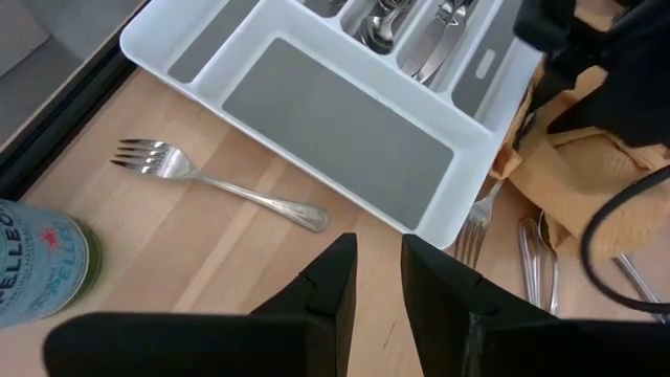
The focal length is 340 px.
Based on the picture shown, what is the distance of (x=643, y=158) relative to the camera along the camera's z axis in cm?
31.7

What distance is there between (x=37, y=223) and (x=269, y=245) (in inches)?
6.05

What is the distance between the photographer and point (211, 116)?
12.00 inches

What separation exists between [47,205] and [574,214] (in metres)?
0.424

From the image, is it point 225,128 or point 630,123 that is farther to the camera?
point 225,128

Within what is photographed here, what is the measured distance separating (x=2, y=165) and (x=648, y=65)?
0.458 meters

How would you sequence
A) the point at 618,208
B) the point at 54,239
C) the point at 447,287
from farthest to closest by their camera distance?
1. the point at 618,208
2. the point at 54,239
3. the point at 447,287

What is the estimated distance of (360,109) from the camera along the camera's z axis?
32.9cm

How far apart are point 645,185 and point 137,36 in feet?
1.333

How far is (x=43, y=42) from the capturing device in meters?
1.092

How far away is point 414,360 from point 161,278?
0.223m

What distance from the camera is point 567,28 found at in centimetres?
24.0

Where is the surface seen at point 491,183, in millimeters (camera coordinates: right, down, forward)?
(152, -8, 334)

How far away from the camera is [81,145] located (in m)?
0.279

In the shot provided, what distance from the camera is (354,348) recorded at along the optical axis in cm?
28.7

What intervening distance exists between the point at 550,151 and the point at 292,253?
0.853ft

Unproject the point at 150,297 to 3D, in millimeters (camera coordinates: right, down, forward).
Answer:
(-148, 83, 265)

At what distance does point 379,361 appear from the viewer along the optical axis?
288mm

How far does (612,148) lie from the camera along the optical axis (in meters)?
0.325

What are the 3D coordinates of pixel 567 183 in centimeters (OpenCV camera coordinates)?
(19.9, -0.7, 29.0)

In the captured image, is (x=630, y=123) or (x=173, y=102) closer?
(x=630, y=123)

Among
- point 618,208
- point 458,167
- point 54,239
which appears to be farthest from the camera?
point 458,167

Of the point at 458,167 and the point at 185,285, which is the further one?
the point at 458,167
